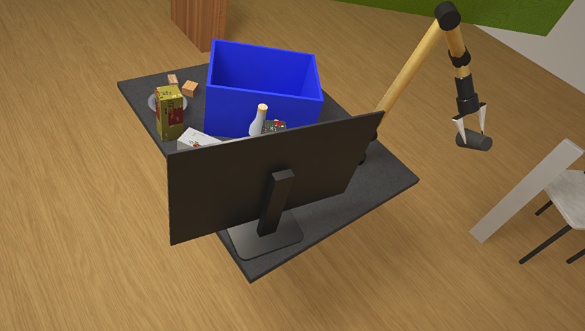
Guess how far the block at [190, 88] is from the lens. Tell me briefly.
Roughly 1.48 m.

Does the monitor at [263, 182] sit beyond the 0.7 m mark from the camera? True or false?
true

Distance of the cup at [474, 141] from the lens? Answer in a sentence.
The cup at [474, 141] sits about 1.33 m away.

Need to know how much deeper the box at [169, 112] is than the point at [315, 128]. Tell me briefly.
Something like 0.33 m.

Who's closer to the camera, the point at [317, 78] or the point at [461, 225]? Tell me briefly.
Looks like the point at [317, 78].

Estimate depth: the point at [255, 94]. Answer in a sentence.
It's 1.26 m away.

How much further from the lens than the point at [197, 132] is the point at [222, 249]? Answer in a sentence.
It's 0.71 m deeper.

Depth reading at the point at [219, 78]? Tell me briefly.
1.54 m, roughly.

